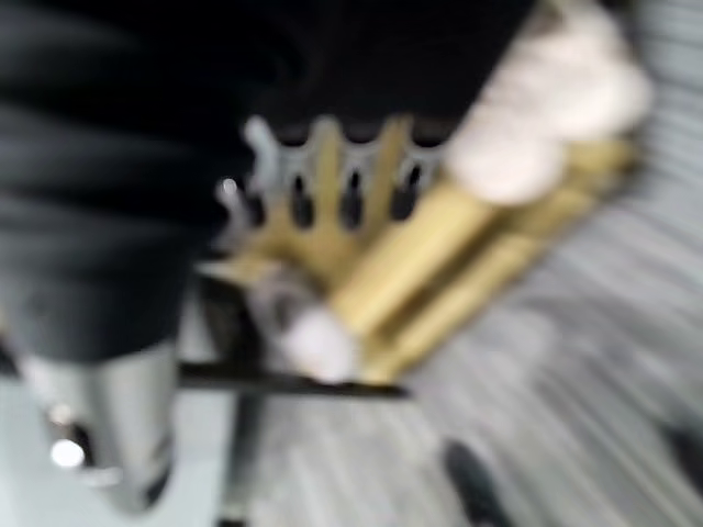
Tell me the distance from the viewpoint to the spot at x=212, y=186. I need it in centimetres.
about 13.0 cm

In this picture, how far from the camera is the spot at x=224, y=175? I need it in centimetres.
about 12.8 cm

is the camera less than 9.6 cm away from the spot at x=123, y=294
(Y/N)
N

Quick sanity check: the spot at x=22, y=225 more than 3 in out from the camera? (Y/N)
Y

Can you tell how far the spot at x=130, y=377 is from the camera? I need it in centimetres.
about 16.9 cm

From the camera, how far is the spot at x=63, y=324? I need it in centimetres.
about 13.7 cm

